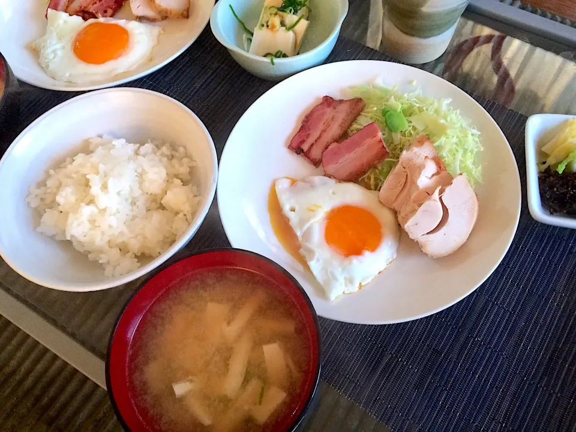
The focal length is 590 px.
[request] Please tell me the depth of the shredded cabbage seen at (419, 123) as seen from the camera. I need it in inches. Return JSON.
[reply] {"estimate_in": 20.1}
[request] Which has the larger distance to the camera, the grilled chicken slice seen at (452, 219) or the fried egg seen at (92, 47)? Return JSON.
[reply] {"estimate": "fried egg"}
[request] Determine whether the white plate seen at (411, 264) is positioned at a distance of less than 10 inches from the camera. Return JSON.
[reply] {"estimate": false}
[request] Is the bacon slice seen at (324, 126) in excess of 9 inches from the lens? Return JSON.
[reply] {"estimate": true}
